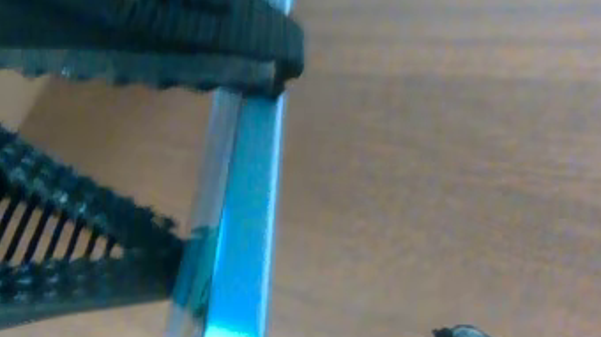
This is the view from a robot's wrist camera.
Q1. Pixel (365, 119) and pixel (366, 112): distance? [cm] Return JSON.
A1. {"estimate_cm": 0.8}

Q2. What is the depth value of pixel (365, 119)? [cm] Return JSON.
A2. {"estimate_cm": 56.6}

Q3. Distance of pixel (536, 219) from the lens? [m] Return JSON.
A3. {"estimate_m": 0.448}

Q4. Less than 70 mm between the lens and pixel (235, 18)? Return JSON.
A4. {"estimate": false}

